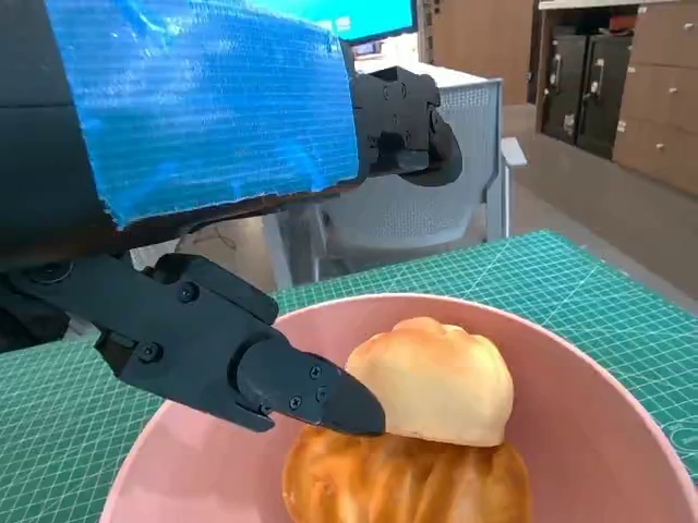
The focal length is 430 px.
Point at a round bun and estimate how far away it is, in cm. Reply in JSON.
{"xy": [440, 378], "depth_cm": 16.8}
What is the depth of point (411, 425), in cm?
16.6
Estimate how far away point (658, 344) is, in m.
0.308
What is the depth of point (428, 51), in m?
3.552
